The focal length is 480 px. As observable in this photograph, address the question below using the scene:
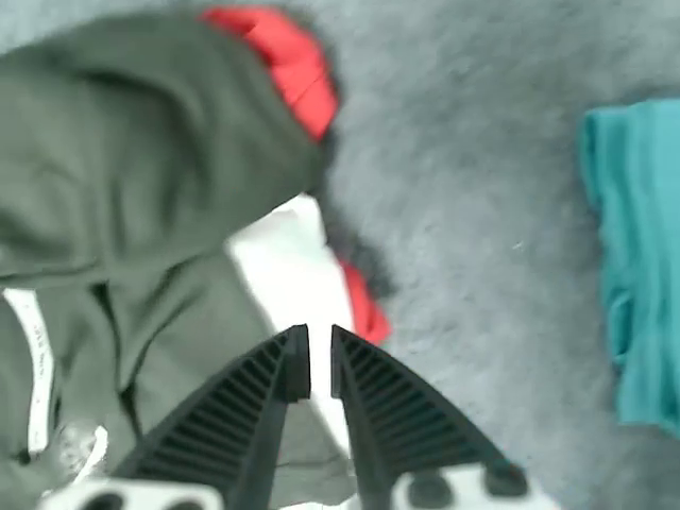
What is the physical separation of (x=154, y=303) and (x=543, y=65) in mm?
167

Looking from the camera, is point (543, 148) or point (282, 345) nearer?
point (282, 345)

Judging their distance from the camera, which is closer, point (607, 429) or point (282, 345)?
point (282, 345)

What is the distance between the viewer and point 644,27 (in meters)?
0.177

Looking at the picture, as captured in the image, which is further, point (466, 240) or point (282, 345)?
point (466, 240)

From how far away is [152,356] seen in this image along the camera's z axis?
169mm

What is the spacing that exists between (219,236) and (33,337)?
0.287 feet

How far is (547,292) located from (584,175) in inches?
1.90

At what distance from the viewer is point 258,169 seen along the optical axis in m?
0.173

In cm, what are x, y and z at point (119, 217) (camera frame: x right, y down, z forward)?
(-6.8, -1.1, 15.7)

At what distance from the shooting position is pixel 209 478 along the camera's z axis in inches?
3.17

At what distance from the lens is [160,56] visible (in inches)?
6.53

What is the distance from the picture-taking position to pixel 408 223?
195 mm

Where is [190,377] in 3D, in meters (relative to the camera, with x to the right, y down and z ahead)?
(-0.049, 0.044, 0.170)

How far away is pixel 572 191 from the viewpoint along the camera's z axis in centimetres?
19.1

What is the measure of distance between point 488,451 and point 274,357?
54 mm

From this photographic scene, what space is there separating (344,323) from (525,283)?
78mm

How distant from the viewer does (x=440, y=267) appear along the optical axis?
0.198 meters

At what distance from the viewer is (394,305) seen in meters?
0.205

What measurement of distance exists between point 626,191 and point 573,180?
19 mm

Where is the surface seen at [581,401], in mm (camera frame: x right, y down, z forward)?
(108, 65, 209)
